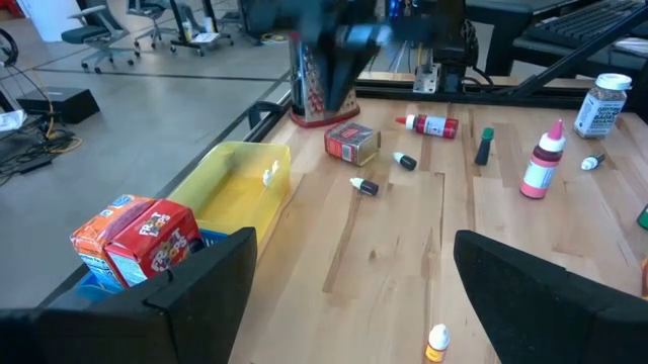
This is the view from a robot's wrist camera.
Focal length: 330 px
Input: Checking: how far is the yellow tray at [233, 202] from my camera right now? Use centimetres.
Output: Approximately 46.5 cm
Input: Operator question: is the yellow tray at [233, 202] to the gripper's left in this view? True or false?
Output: True
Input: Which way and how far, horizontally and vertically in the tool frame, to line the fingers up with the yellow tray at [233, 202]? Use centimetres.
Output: 14.4 cm to the left, 12.6 cm down
